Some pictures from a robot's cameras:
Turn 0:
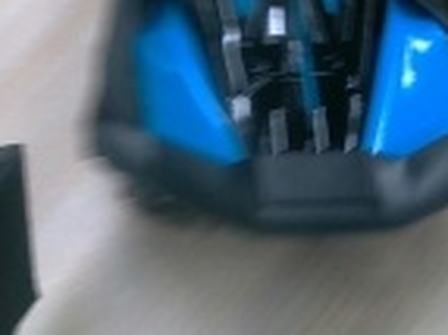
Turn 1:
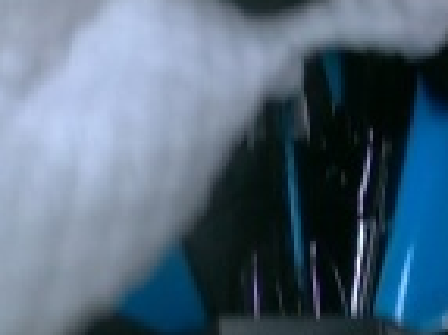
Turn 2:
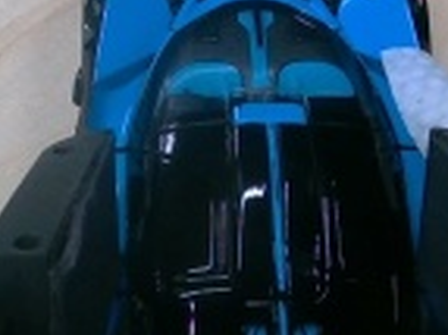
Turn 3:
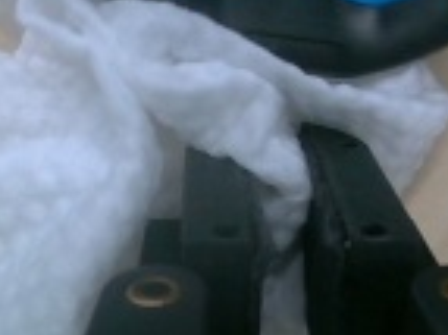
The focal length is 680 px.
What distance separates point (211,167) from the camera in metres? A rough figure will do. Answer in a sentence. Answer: It's roughly 0.08 metres from the lens.
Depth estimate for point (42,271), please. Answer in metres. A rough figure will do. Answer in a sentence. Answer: It's roughly 0.08 metres from the lens.
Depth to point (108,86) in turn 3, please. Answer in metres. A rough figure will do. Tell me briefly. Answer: 0.08 metres.
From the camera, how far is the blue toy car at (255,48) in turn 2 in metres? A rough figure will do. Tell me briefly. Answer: Approximately 0.12 metres.
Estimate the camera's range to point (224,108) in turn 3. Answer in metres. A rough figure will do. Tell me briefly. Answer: Approximately 0.08 metres.
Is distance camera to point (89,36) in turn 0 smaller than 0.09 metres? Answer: no
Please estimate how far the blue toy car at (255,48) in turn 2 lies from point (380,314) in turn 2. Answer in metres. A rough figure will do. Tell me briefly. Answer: About 0.06 metres apart.
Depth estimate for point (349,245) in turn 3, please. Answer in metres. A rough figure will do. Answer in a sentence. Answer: I'd estimate 0.07 metres.
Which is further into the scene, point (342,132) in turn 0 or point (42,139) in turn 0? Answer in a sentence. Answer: I'd go with point (42,139) in turn 0.
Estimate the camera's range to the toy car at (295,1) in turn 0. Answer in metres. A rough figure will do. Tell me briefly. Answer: Roughly 0.11 metres from the viewpoint.
